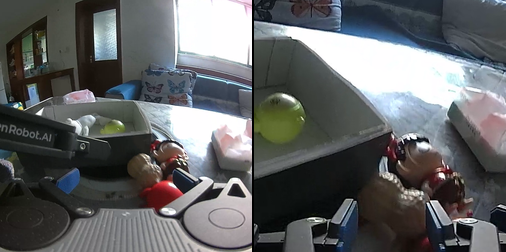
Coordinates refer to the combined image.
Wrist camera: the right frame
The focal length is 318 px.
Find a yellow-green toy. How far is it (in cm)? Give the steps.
Pixel: (277, 116)
Opposite edges: (265, 139), (289, 94)
Size in the image = sqrt((289 - 265)^2 + (139 - 94)^2) = 51 px
Physical size: about 4.9 cm
Distance from the camera = focal length * physical size / size in the image = 318 * 4.9 / 51 = 30.6 cm
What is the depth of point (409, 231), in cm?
25.4
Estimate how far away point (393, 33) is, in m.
1.709
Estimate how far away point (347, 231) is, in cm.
11.4
